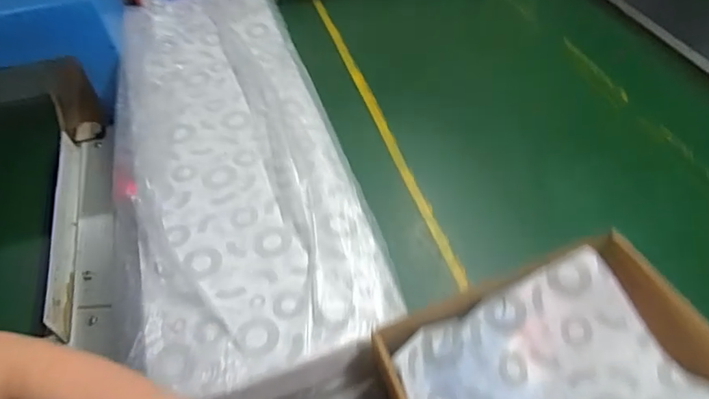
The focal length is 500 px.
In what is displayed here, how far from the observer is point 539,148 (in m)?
1.08

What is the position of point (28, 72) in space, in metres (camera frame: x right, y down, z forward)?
(-0.662, -0.260, 1.048)

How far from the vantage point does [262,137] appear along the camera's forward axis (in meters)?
0.77

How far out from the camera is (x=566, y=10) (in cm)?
122.7

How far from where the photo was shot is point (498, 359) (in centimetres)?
51.8

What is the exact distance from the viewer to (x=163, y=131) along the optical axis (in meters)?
0.80

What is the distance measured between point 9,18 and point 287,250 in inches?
24.94

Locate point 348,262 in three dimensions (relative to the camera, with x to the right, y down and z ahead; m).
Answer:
(-0.007, 0.078, 0.614)

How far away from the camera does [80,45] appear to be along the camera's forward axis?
35.12 inches

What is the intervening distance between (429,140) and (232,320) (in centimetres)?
86.3

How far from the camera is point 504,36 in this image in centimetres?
130.2

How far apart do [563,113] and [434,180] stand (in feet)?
1.20

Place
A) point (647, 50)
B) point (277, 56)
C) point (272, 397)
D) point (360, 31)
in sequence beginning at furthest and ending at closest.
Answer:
point (360, 31) → point (647, 50) → point (277, 56) → point (272, 397)

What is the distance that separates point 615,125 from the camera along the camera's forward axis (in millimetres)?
968

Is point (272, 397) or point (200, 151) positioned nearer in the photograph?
point (272, 397)

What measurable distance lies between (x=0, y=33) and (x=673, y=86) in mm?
1240

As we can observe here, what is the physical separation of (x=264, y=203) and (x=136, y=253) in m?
0.17

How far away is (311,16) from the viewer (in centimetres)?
123.6

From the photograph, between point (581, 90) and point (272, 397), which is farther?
point (581, 90)

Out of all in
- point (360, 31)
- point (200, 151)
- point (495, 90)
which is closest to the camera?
point (200, 151)

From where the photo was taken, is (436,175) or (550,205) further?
(436,175)

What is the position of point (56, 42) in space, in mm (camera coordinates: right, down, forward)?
(-513, -272, 885)

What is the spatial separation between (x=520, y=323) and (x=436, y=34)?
100.9cm
